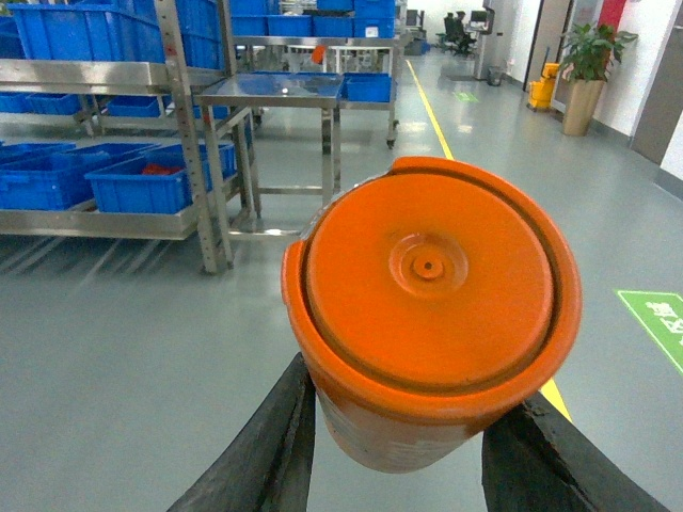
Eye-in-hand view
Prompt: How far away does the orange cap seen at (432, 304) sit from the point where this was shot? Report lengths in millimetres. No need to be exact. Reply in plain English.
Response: The camera is separated from the orange cap seen at (432, 304) by 65 mm.

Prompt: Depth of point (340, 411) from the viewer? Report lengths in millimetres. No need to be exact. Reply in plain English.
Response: The camera is separated from point (340, 411) by 71 mm.

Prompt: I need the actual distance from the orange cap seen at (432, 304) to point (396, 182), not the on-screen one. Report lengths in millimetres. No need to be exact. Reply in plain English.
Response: The straight-line distance between the orange cap seen at (432, 304) and point (396, 182) is 22 mm.

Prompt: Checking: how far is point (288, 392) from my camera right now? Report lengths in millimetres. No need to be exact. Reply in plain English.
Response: The distance from the camera to point (288, 392) comes out to 75 mm.

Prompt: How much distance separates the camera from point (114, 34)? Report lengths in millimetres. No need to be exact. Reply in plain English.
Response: The distance from the camera to point (114, 34) is 1358 mm.

